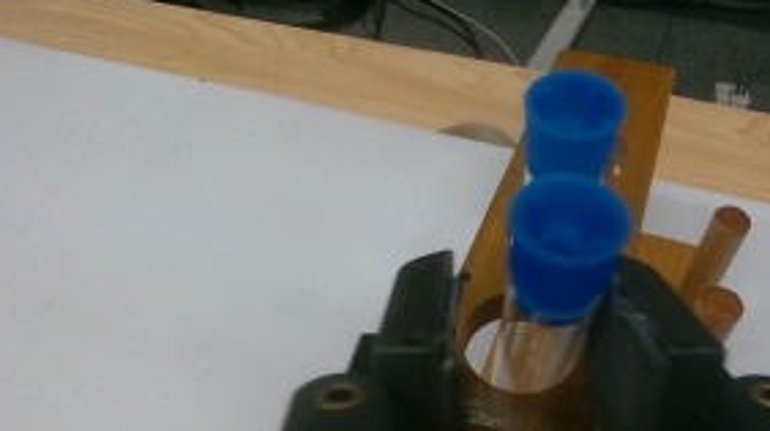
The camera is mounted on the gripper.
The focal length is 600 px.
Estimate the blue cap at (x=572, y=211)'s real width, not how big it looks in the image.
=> ~12 mm.
